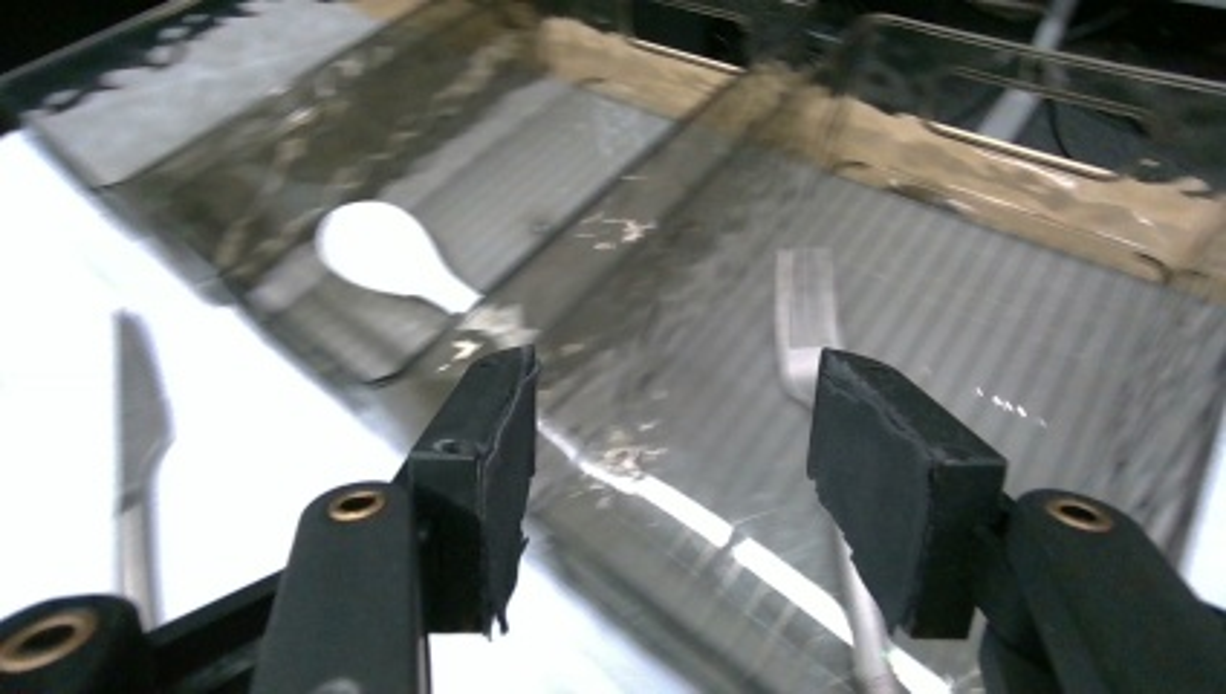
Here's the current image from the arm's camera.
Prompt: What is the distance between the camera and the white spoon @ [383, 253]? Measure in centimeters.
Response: 30.1 centimeters

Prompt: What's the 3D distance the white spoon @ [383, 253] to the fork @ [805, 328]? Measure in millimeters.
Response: 198 millimeters

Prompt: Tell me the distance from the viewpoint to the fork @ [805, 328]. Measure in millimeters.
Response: 264 millimeters

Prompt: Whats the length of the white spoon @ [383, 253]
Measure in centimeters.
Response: 6.8 centimeters

